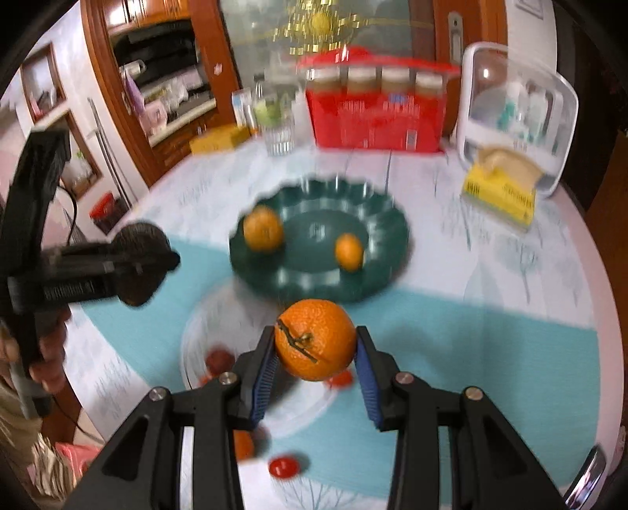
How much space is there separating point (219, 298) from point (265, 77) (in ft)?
1.950

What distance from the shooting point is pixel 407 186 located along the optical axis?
0.382 metres

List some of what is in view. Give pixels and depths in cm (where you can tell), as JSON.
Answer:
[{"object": "avocado", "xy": [137, 271], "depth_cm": 12.9}, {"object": "clear dish", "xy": [204, 337]}, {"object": "stem", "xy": [300, 348], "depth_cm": 10.0}, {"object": "plate", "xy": [326, 196], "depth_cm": 37.3}]

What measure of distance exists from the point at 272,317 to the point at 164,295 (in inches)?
7.29

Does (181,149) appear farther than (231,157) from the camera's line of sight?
Yes

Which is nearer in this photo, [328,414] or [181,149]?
[328,414]

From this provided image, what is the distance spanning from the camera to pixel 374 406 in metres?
0.074

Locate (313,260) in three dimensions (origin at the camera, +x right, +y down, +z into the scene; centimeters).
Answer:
(-0.3, -1.2, 30.2)

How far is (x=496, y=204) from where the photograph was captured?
0.294 meters

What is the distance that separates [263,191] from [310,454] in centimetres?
41.9

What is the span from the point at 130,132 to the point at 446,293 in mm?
1495

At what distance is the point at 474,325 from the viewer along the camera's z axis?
0.221 metres

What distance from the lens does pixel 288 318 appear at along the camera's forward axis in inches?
4.50

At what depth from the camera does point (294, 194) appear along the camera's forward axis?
378 millimetres

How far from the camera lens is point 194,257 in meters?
0.347

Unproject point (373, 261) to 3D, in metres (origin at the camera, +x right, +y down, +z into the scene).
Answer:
(0.070, -0.011, 0.284)

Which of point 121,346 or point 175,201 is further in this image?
point 175,201

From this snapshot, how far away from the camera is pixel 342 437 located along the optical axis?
18.0cm
